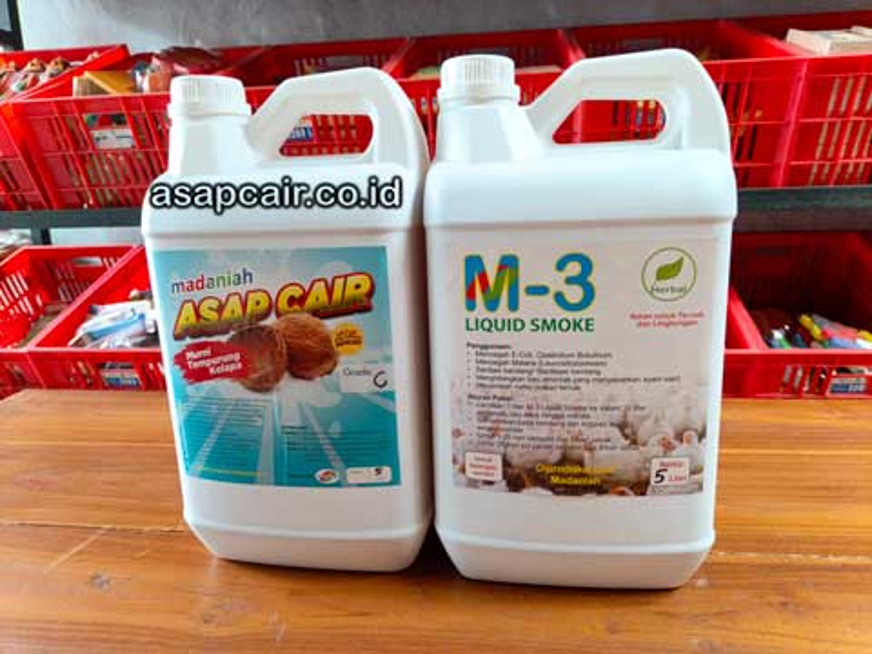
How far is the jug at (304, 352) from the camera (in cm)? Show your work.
Opposite edges: (291, 77), (294, 566)
Real span ≈ 35.2 cm
Span in the image = √((294 - 291)² + (566 - 77)²) = 489 px
Focal length ≈ 580 px
Distance = focal length · real span / span in the image = 580 · 35.2 / 489 = 41.8 cm
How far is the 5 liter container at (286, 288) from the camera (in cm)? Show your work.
Opposite edges: (292, 77), (298, 566)
Real span ≈ 35.2 cm
Span in the image = √((298 - 292)² + (566 - 77)²) = 489 px
Distance = focal length · real span / span in the image = 580 · 35.2 / 489 = 41.8 cm
